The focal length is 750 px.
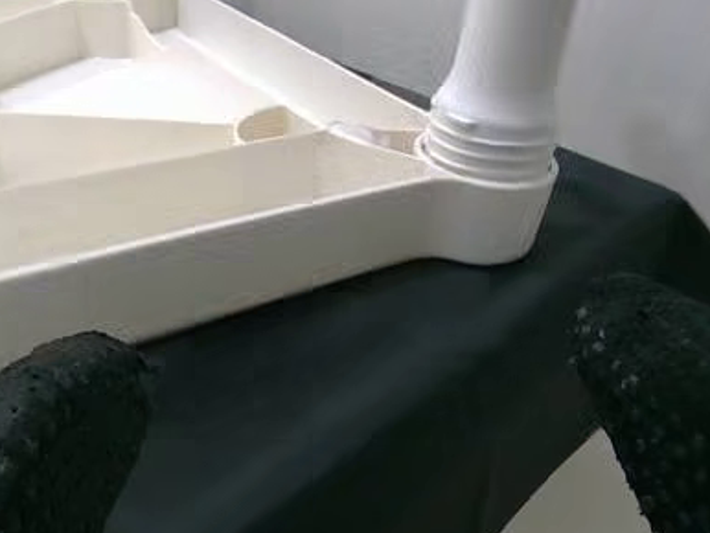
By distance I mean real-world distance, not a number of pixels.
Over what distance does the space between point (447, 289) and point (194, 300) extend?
10.8 centimetres

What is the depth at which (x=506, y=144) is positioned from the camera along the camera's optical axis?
11.92 inches

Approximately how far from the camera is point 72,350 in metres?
0.09

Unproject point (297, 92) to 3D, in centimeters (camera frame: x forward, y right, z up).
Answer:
(44.0, -3.4, 10.2)

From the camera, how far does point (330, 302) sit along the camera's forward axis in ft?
0.95

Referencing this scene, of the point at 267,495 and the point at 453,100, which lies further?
the point at 453,100

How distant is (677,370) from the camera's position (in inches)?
3.15

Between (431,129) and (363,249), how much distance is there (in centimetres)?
6.0

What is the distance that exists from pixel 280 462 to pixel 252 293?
76 millimetres

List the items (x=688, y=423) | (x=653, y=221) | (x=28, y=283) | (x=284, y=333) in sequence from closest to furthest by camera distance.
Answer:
(x=688, y=423), (x=28, y=283), (x=284, y=333), (x=653, y=221)

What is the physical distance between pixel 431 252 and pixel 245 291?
0.09 metres

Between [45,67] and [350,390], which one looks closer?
[350,390]

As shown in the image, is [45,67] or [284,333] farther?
[45,67]

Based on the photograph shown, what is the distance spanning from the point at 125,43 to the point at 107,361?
1.469 feet

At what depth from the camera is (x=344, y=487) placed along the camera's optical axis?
0.746 feet

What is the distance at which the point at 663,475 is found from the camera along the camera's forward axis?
0.08m

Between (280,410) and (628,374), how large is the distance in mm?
161

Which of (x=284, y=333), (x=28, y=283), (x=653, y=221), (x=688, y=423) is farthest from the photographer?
(x=653, y=221)

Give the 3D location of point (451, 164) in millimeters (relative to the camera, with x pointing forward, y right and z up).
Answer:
(308, 39, 41)

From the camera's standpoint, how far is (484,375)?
0.28 m

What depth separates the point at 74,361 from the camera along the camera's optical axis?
0.269ft

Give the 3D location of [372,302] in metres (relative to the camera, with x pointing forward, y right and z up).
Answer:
(0.294, 0.007, -0.014)

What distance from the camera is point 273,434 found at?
0.734ft
